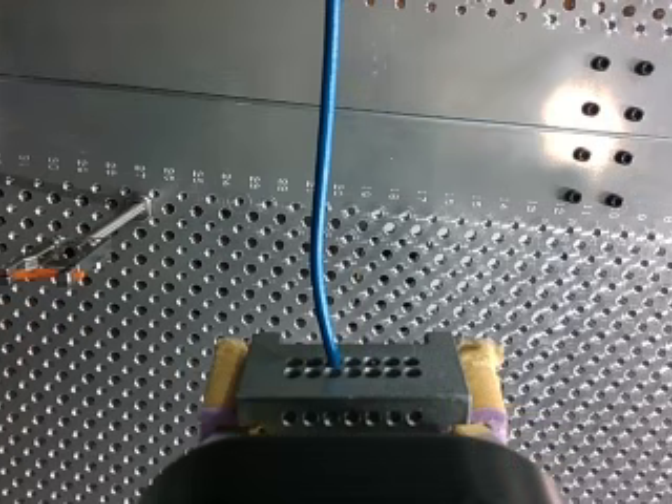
1. How far is pixel [532, 330] located from pixel [187, 85]?
[A] 30.8 cm
[B] 64.8 cm
A
2. Depth estimate for pixel [532, 330], please.
[A] 48.1 cm
[B] 82.0 cm
A
3. What is the Euclidean distance between pixel [22, 173] and pixel [616, 55]?
[A] 85.1 cm
[B] 175.0 cm
[C] 359.7 cm
[D] 41.4 cm
D
4. Compute the depth of pixel [187, 85] in camera coordinates.
[A] 29.3 cm
[B] 43.2 cm
B
5. What distance is there between pixel [565, 353] and pixel [225, 47]?
[A] 208.7 cm
[B] 33.6 cm
[C] 113.5 cm
[D] 61.7 cm
B
